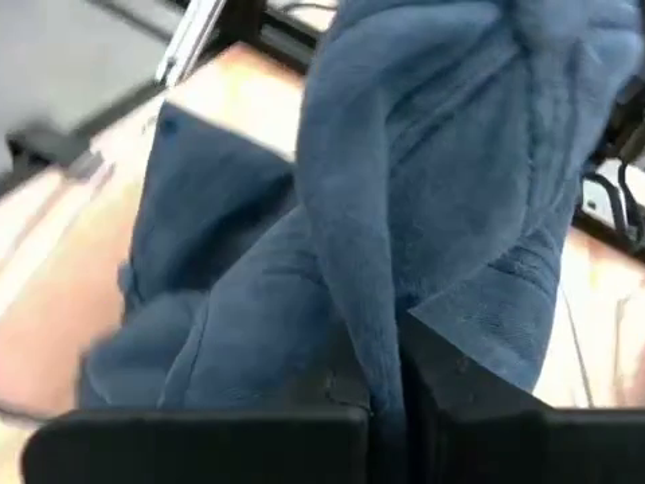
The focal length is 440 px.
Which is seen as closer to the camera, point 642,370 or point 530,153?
point 530,153

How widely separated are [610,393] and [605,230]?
0.589 feet

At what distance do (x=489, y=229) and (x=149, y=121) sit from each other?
1.102 feet

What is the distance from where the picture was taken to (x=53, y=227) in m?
0.279

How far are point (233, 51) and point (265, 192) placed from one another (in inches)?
12.09

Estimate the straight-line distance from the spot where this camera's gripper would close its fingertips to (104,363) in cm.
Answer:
10.0

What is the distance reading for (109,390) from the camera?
14.4 centimetres

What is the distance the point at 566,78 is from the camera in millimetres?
90

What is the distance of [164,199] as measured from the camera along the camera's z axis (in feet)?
0.670

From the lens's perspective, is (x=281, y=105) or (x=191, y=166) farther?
(x=281, y=105)

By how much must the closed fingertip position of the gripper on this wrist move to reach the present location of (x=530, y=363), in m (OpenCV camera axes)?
(0.042, 0.013, 0.002)

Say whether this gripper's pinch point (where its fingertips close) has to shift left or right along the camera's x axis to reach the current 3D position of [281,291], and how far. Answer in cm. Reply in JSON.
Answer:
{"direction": "left", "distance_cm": 2.2}

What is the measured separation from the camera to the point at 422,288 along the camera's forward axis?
0.319 feet

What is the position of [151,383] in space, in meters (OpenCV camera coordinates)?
(-0.057, 0.047, 0.143)

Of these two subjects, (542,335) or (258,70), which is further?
(258,70)

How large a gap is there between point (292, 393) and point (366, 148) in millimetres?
47

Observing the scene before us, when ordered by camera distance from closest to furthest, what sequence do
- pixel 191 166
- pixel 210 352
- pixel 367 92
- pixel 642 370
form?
1. pixel 367 92
2. pixel 210 352
3. pixel 191 166
4. pixel 642 370

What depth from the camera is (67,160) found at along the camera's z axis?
0.305 m

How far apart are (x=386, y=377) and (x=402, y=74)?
57 mm

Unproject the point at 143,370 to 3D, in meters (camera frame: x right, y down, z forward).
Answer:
(-0.061, 0.044, 0.147)

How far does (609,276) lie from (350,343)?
431mm

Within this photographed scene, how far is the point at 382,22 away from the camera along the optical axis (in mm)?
84

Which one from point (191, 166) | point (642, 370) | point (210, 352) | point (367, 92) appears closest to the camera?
point (367, 92)

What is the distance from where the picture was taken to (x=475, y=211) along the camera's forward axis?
0.311 ft

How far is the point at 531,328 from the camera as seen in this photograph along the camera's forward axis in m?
0.112

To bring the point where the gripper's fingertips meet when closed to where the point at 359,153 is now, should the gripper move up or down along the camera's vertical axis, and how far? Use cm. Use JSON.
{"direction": "up", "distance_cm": 3.6}

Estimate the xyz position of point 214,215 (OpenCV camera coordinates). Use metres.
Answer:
(-0.051, -0.012, 0.205)
